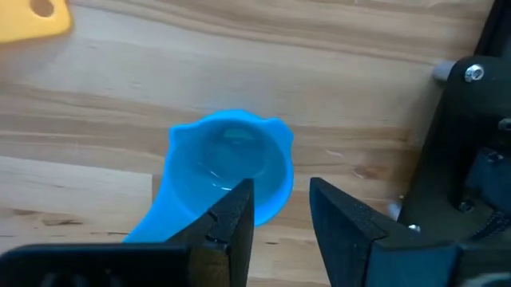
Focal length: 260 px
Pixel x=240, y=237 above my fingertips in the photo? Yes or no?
No
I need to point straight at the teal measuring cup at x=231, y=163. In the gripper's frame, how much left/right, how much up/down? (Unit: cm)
left by 3.1; down by 2.2
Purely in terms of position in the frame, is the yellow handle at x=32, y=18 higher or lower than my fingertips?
Higher
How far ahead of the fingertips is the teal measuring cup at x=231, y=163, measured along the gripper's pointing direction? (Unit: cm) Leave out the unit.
7.3
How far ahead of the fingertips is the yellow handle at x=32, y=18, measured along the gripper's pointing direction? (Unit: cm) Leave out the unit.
6.5
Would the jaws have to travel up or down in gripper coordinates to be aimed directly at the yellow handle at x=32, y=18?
up
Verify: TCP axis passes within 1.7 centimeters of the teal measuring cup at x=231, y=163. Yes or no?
No
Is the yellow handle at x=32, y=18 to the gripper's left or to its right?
left
